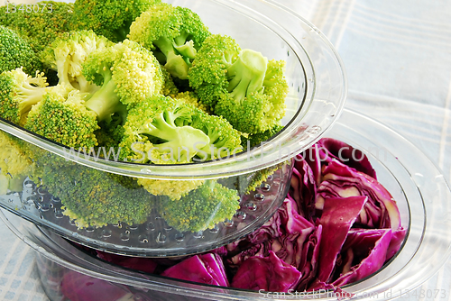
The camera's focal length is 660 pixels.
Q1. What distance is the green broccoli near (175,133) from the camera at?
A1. 37.5cm.

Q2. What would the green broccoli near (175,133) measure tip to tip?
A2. 6.5cm.

